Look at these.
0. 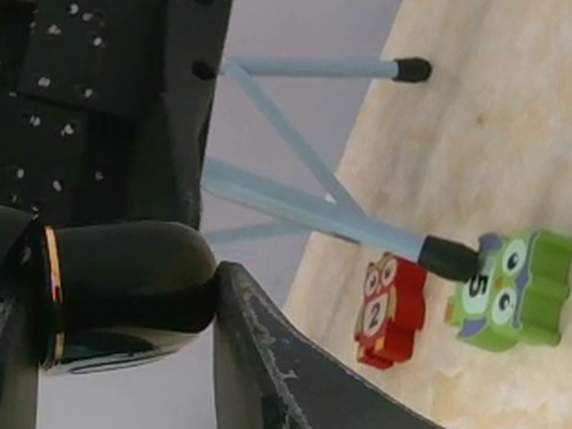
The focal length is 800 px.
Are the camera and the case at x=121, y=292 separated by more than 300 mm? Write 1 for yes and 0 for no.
0
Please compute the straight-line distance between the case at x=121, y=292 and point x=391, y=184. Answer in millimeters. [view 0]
Around 498 mm, point to point.
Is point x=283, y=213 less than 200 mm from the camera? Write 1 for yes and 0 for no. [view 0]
0
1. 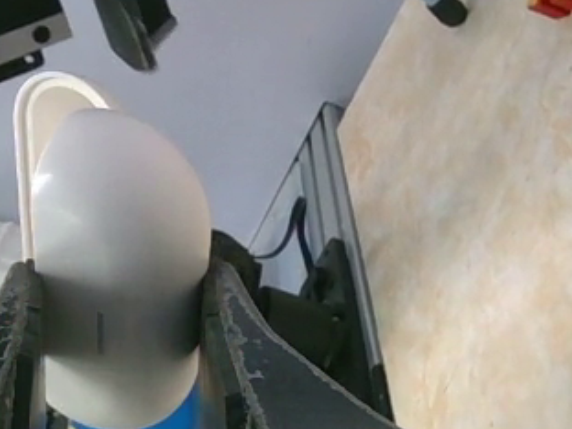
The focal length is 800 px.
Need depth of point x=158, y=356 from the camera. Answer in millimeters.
Maybe 133 mm.
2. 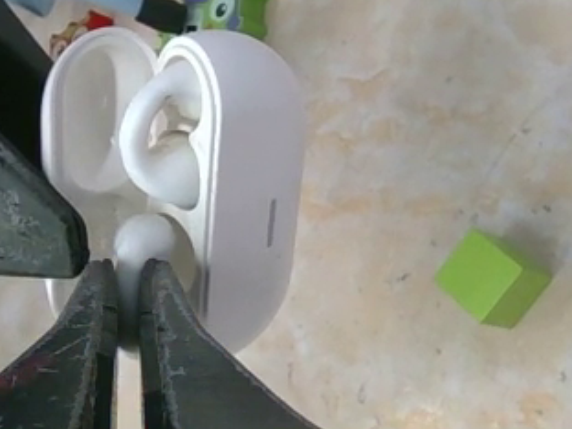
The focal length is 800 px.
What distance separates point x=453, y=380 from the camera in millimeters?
Roughly 325 mm from the viewpoint.
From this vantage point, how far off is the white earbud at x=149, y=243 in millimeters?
It's 141 mm away.
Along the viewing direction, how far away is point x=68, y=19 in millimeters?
Depth: 545 mm.
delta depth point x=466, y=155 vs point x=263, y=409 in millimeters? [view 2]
About 255 mm further away.
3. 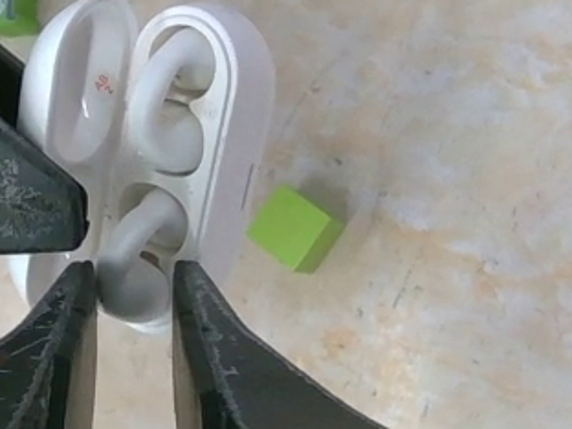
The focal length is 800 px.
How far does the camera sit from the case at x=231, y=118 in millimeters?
Roughly 143 mm.
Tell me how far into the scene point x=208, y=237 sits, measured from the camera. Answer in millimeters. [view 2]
Looks like 143 mm.
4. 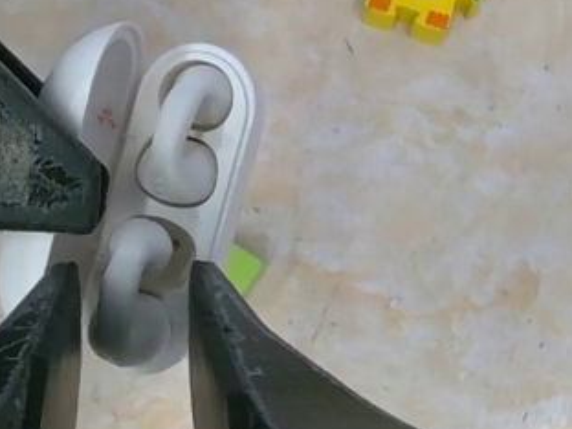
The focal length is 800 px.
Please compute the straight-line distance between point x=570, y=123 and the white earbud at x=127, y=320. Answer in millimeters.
~262 mm
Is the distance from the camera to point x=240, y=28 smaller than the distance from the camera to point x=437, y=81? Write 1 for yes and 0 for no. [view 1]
0
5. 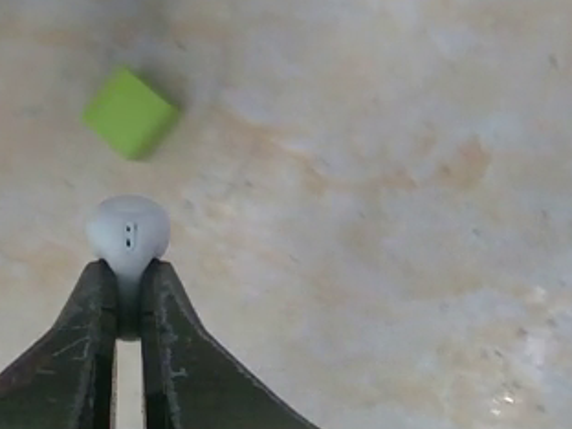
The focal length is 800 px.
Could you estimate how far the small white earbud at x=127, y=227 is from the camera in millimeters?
It's 139 mm away.
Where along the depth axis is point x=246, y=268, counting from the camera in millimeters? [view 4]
Its depth is about 326 mm.
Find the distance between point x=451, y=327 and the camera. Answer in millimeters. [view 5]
That's 297 mm.
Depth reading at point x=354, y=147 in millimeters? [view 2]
375 mm from the camera.
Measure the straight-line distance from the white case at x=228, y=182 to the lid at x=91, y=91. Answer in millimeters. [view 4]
The distance is about 33 mm.
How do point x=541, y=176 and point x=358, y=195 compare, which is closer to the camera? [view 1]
It looks like point x=541, y=176 is nearer.
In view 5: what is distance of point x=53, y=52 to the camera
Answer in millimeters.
Point x=53, y=52 sits about 304 mm away.
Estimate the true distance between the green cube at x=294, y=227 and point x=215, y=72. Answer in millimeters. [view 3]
Looks like 166 mm.
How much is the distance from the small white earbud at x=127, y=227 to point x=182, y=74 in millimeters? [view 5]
Around 172 mm.
